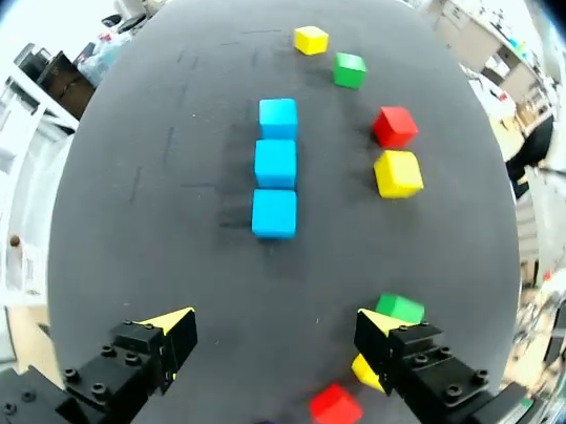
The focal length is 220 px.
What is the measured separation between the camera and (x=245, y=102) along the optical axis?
21.8 centimetres

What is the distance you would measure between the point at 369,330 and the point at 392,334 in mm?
20

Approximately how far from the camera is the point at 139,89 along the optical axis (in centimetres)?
23.6

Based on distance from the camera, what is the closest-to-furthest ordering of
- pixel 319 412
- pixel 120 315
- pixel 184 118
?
pixel 319 412 → pixel 120 315 → pixel 184 118

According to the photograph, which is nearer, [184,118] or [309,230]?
[309,230]

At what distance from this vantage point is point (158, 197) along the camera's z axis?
0.628 ft

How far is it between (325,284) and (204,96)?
239 mm

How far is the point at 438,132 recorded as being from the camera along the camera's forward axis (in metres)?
0.210

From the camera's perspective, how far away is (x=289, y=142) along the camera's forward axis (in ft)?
0.557

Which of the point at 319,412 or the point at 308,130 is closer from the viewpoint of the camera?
the point at 319,412

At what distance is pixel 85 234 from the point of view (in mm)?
183

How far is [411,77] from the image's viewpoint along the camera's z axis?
0.236 meters

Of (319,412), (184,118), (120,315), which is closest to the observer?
(319,412)

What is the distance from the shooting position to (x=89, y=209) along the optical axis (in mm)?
190

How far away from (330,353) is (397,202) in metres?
0.148

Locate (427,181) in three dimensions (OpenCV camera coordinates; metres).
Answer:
(0.150, -0.035, 0.193)

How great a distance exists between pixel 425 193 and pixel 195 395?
300 mm

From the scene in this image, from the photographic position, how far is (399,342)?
0.061 meters

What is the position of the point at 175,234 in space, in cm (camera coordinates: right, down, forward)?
(-9.6, 1.9, 18.2)

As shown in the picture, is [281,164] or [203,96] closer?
[281,164]

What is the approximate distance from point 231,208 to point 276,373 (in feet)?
0.490

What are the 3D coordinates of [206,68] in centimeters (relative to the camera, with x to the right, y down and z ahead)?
(-9.8, -19.4, 23.7)

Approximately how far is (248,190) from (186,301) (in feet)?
0.368
